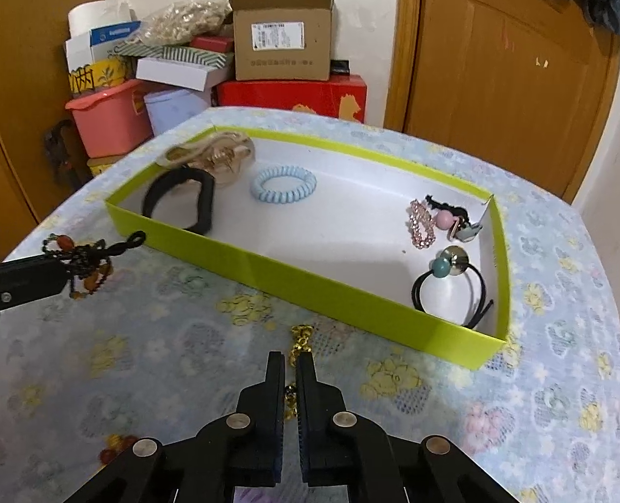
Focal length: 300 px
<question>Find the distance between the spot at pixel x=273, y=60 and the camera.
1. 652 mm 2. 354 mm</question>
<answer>1. 652 mm</answer>
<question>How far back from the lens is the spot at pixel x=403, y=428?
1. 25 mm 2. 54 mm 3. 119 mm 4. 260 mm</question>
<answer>3. 119 mm</answer>
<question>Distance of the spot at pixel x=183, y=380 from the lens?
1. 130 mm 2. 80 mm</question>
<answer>1. 130 mm</answer>
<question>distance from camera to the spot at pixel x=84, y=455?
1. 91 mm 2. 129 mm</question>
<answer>1. 91 mm</answer>
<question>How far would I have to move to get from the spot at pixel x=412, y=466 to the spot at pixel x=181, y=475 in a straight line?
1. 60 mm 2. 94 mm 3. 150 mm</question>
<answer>1. 60 mm</answer>
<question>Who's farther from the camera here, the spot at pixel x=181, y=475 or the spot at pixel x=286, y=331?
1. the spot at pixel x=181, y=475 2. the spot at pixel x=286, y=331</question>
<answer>2. the spot at pixel x=286, y=331</answer>
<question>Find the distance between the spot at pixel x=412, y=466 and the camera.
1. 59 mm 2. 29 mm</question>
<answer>1. 59 mm</answer>
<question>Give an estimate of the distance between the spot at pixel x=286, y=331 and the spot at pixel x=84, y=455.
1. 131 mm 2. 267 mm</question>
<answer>1. 131 mm</answer>
